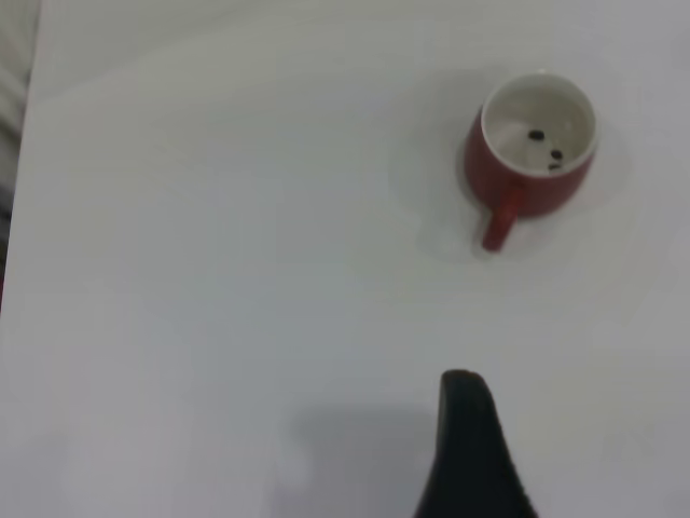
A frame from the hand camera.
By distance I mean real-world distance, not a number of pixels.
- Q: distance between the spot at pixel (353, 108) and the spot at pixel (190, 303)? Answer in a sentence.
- From the spot at pixel (353, 108) to the spot at pixel (190, 303) it is 21.4 centimeters.
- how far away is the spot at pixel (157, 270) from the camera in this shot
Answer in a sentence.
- The range from the camera to the spot at pixel (157, 270) is 54.5 centimeters.
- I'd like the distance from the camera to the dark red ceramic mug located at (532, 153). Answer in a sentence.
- From the lens, the dark red ceramic mug located at (532, 153) is about 52.9 centimeters away.
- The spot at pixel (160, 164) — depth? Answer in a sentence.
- In this image, the depth of the spot at pixel (160, 164) is roughly 56.9 centimeters.
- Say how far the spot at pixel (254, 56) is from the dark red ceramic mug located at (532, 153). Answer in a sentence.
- The vector from the spot at pixel (254, 56) to the dark red ceramic mug located at (532, 153) has a length of 25.6 centimeters.
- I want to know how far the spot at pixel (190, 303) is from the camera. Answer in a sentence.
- In camera coordinates, the spot at pixel (190, 303) has a depth of 53.5 centimeters.
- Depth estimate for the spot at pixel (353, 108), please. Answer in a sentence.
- The distance from the camera to the spot at pixel (353, 108) is 56.6 centimeters.
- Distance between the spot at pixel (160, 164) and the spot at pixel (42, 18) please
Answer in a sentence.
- From the spot at pixel (160, 164) to the spot at pixel (42, 18) it is 19.5 centimeters.
